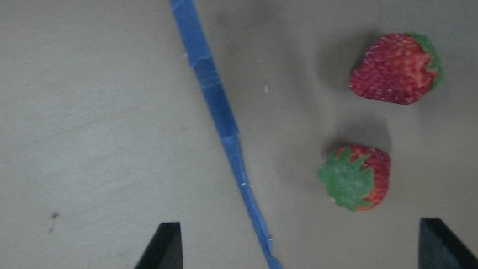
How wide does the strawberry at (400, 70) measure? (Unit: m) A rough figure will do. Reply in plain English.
0.03 m
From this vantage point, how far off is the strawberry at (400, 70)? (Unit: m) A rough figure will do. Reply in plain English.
Roughly 0.16 m.
